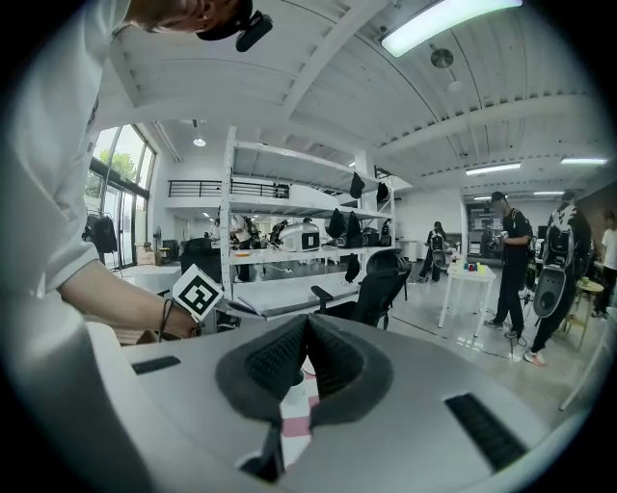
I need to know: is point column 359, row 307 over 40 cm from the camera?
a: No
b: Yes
b

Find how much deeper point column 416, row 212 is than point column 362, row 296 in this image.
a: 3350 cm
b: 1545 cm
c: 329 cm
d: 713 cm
c

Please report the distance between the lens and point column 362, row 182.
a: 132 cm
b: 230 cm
a

